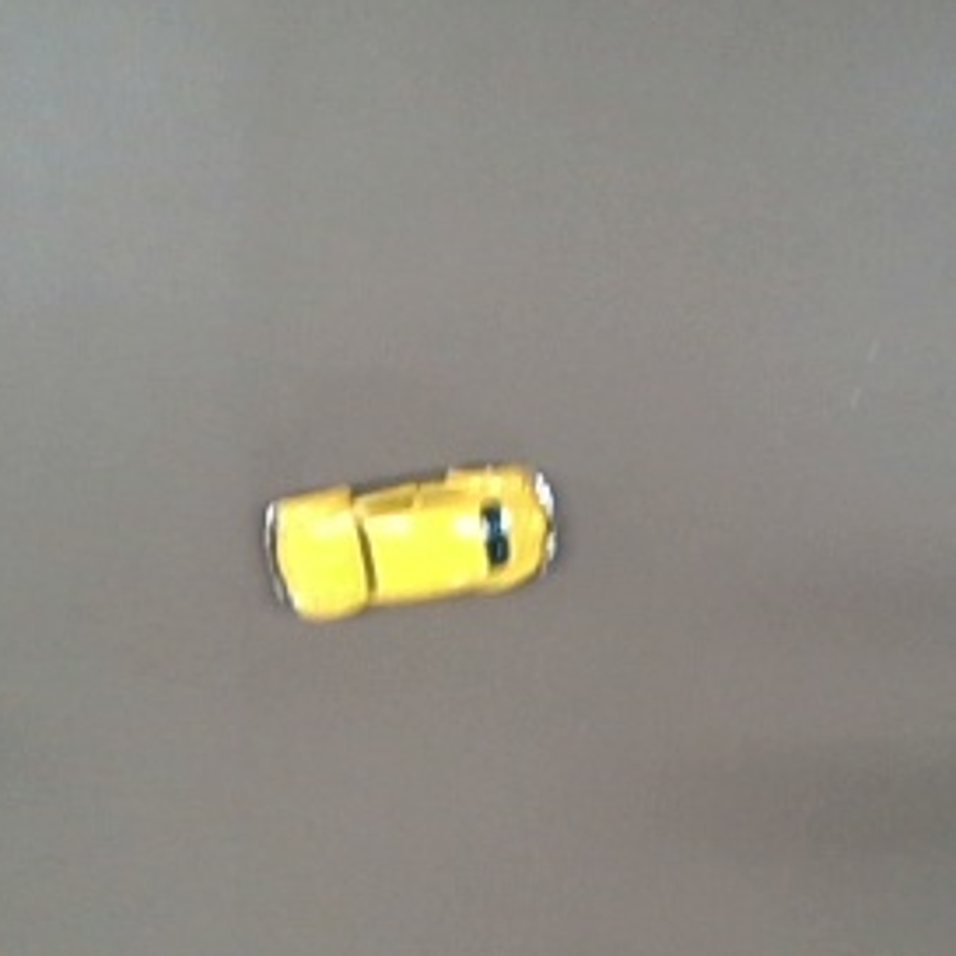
The breadth of the yellow beetle car is about 46 mm.
Along its longest axis, the yellow beetle car measures 112 mm.
From the lens, the yellow beetle car is about 512 mm away.
